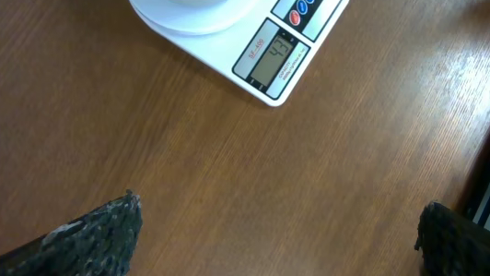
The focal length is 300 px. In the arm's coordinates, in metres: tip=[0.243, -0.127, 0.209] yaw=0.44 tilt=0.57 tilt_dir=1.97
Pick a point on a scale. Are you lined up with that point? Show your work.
Scale: pixel (254, 35)
Where the gripper would land: (278, 167)
Error right in the image: about -0.026 m
Error up in the image: about 0.134 m
Image right, in the arm's axes = (cos(yaw), sin(yaw)) = (cos(0.44), sin(0.44)) = (0.905, 0.426)
Image up, in the arm's axes = (-sin(yaw), cos(yaw)) = (-0.426, 0.905)
Move = error right * image right + error up * image up = -0.026 * (0.905, 0.426) + 0.134 * (-0.426, 0.905) = (-0.081, 0.110) m
New position = tip + move = (0.243, -0.127) + (-0.081, 0.110) = (0.162, -0.017) m
Distance to move = sqrt((-0.081)^2 + 0.110^2) = 0.137 m
Lined up (within 0.02 m)? 0.137 >= 0.02, so no
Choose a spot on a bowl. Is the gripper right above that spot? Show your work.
Bowl: pixel (195, 0)
Where the gripper would land: (278, 167)
Error right in the image: about -0.070 m
Error up in the image: about 0.141 m
Image right, in the arm's axes = (cos(yaw), sin(yaw)) = (cos(0.44), sin(0.44)) = (0.905, 0.426)
Image up, in the arm's axes = (-sin(yaw), cos(yaw)) = (-0.426, 0.905)
Move = error right * image right + error up * image up = -0.070 * (0.905, 0.426) + 0.141 * (-0.426, 0.905) = (-0.123, 0.098) m
New position = tip + move = (0.243, -0.127) + (-0.123, 0.098) = (0.120, -0.029) m
Distance to move = sqrt((-0.123)^2 + 0.098^2) = 0.157 m
Lined up (within 0.02 m)? 0.157 >= 0.02, so no
